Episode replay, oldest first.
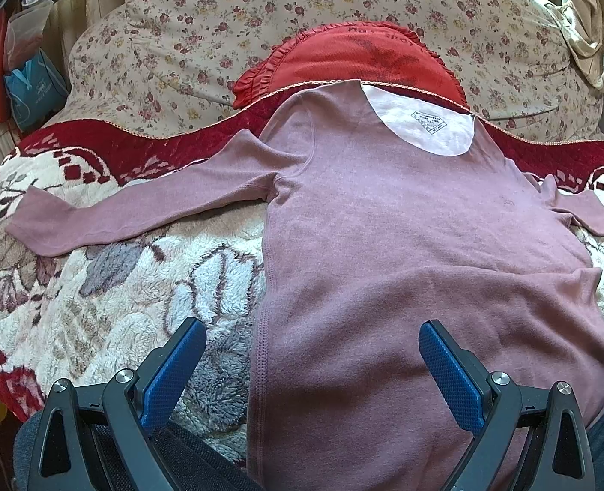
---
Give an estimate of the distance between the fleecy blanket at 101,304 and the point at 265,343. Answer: about 15.7 cm
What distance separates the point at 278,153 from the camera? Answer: about 26.3 cm
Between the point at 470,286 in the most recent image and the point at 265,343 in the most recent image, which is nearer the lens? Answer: the point at 265,343 in the most recent image
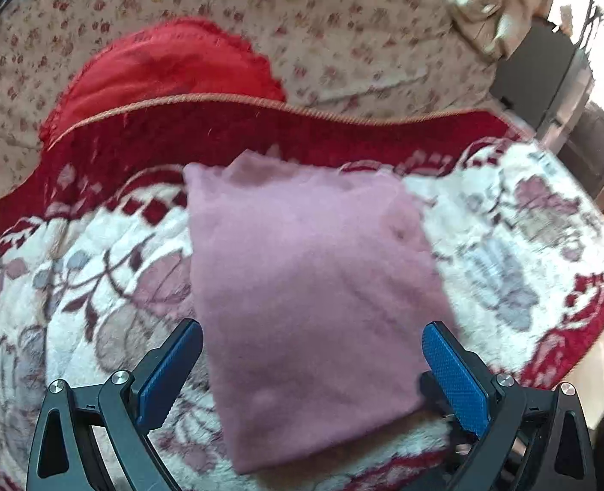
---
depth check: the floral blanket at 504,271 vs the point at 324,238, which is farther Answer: the floral blanket at 504,271
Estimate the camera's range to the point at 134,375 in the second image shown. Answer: about 6.6 cm
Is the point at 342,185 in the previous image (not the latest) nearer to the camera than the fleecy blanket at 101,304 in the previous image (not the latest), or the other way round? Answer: the fleecy blanket at 101,304 in the previous image (not the latest)
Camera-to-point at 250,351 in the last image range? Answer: about 14.5 cm
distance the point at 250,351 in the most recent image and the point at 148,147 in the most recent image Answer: about 24.7 cm
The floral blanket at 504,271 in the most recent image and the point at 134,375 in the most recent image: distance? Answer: about 36.5 cm
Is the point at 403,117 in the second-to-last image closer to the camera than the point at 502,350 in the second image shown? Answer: no
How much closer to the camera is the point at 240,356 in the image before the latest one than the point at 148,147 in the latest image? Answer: 9.6 cm
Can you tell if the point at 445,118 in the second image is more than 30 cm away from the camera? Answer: yes
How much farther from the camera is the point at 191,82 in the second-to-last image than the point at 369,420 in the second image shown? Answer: 28.8 cm
